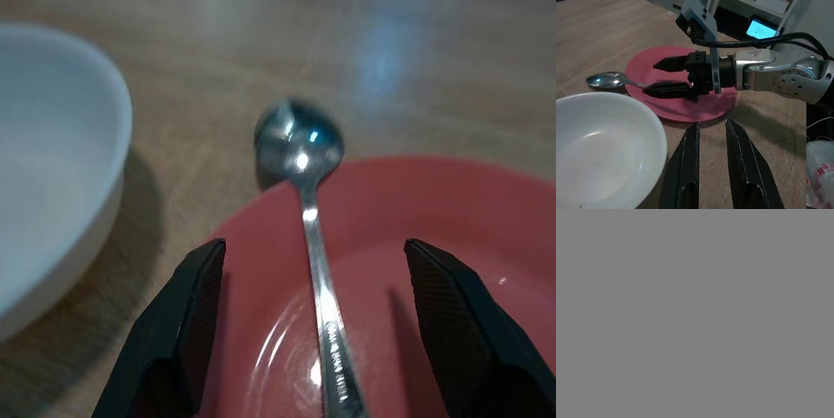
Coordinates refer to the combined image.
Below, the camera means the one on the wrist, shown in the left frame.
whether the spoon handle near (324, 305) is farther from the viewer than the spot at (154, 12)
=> No
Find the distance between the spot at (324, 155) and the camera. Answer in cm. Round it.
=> ~14 centimetres
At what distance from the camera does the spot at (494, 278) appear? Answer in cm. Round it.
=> ~13 centimetres
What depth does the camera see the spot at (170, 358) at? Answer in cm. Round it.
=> ~6 centimetres
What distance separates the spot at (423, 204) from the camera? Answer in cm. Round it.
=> ~14 centimetres
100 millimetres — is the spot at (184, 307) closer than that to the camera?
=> Yes
